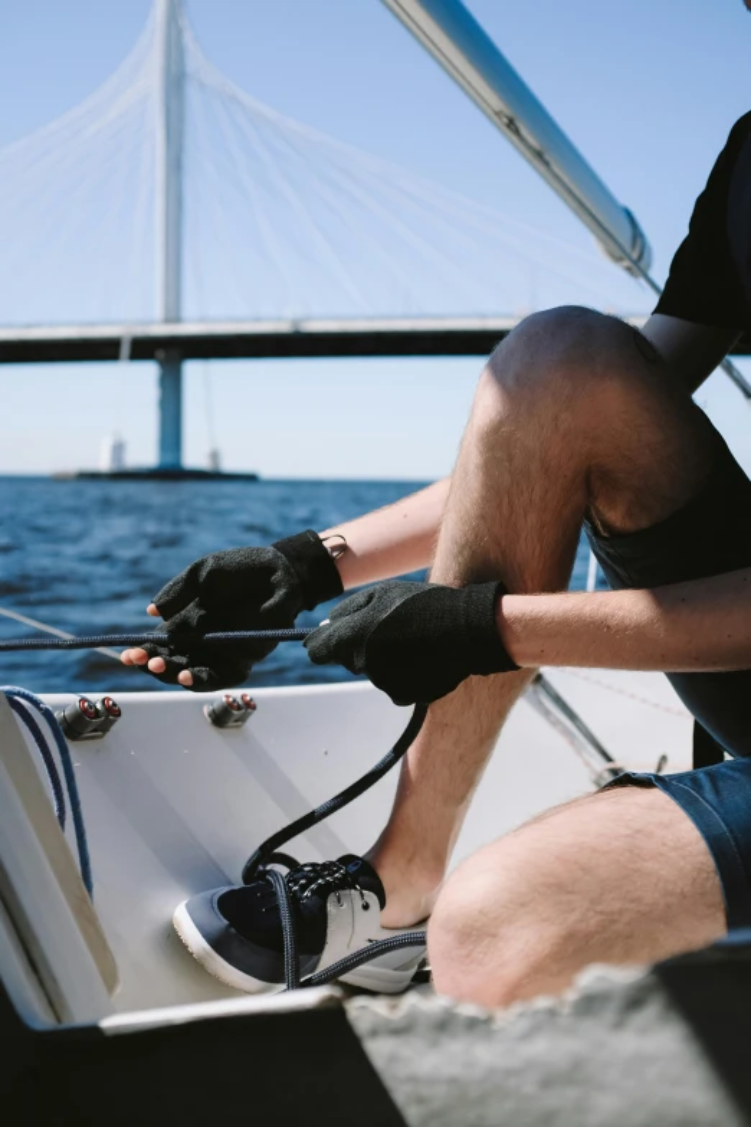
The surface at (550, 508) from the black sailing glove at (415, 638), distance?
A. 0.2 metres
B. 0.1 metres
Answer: A
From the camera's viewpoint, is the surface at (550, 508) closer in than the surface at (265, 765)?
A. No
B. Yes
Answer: B
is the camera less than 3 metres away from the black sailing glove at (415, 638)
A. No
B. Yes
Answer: B
